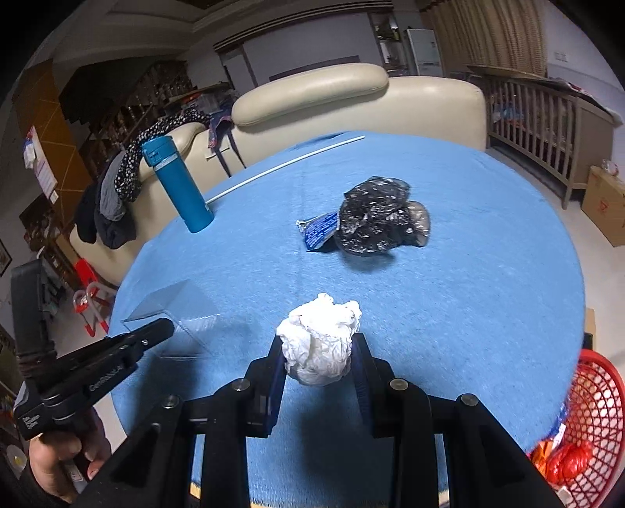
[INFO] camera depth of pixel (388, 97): 56.9 cm
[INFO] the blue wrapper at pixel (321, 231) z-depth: 28.0 cm
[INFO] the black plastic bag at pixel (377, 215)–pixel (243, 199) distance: 36.4 cm
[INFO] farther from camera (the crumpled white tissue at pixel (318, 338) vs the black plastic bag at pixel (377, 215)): the black plastic bag
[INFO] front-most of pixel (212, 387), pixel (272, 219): pixel (212, 387)
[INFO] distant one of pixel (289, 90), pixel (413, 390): pixel (289, 90)
